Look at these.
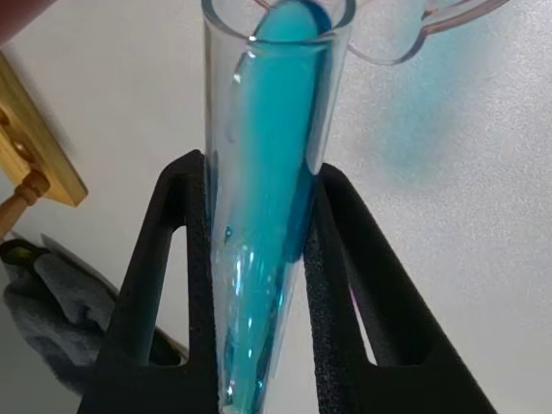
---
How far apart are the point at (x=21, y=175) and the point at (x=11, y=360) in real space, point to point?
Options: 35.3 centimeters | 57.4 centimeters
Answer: 35.3 centimeters
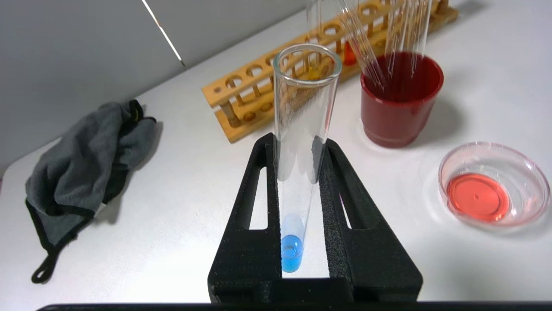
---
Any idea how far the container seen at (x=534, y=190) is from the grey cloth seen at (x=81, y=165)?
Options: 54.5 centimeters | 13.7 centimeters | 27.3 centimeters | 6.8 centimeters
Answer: 54.5 centimeters
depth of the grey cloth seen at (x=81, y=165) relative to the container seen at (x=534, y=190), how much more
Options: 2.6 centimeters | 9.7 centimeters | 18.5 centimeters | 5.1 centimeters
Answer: 9.7 centimeters
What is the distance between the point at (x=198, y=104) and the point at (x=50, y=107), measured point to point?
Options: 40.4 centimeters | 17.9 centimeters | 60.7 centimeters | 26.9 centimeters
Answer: 26.9 centimeters
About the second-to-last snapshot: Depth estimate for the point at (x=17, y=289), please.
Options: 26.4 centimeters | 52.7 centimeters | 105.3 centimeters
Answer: 52.7 centimeters
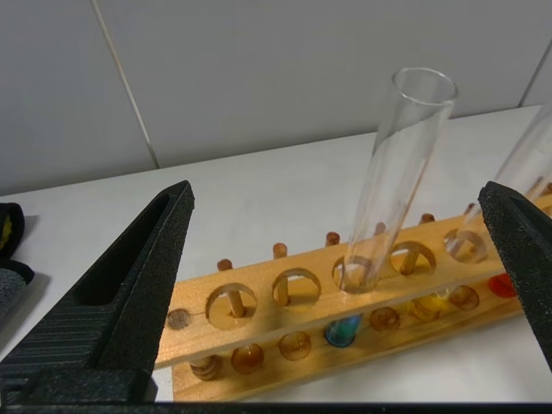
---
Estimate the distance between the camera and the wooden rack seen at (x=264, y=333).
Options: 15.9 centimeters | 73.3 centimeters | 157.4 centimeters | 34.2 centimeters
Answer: 15.9 centimeters
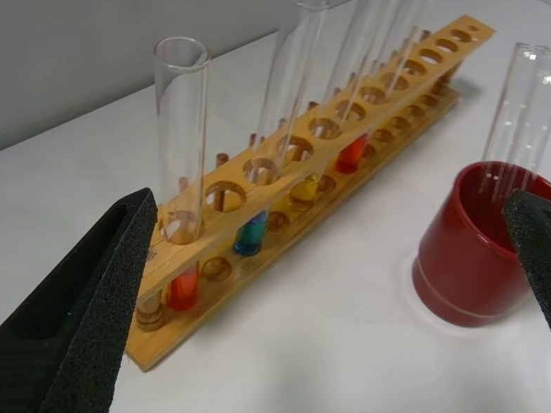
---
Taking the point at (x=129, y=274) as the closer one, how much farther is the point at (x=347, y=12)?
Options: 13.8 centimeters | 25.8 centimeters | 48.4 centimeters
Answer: 48.4 centimeters
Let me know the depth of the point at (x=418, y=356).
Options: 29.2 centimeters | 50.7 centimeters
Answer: 29.2 centimeters
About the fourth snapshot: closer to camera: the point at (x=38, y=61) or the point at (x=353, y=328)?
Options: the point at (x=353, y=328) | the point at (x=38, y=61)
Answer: the point at (x=353, y=328)
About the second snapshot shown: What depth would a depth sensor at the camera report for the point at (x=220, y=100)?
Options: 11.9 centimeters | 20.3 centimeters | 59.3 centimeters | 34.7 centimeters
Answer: 34.7 centimeters
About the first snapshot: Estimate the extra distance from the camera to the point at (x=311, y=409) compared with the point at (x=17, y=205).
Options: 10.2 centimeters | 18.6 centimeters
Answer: 10.2 centimeters
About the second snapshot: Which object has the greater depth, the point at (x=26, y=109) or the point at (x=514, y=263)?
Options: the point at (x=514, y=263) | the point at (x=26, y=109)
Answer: the point at (x=26, y=109)
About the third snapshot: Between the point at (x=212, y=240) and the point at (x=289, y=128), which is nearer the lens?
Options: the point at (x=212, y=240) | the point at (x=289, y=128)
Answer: the point at (x=212, y=240)
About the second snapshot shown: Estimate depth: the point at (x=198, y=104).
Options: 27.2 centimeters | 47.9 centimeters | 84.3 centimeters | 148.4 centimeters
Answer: 47.9 centimeters
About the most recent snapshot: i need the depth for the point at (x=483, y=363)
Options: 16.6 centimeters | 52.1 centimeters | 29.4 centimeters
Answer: 29.4 centimeters
